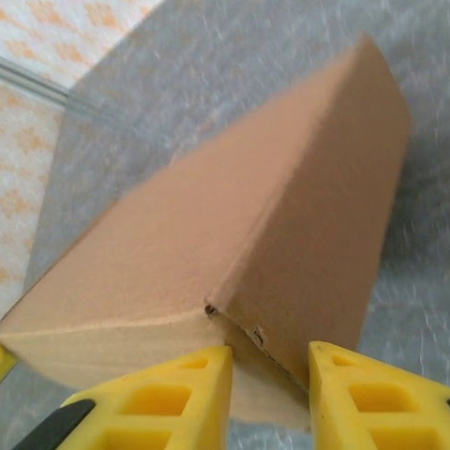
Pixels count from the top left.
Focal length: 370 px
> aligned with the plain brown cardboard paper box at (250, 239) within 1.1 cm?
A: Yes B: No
B
